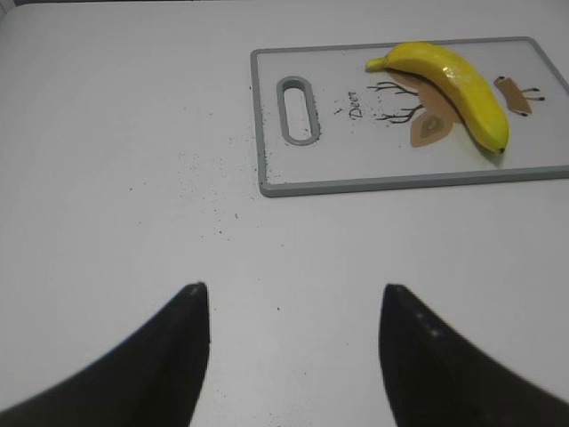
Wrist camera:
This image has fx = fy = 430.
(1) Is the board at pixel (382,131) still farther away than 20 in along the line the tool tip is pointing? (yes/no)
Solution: No
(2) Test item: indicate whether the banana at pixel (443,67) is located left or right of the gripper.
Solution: Right!
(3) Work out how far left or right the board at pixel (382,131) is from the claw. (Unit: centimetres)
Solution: Looks like 10 cm to the right.
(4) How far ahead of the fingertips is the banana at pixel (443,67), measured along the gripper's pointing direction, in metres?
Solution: Something like 0.39 m.
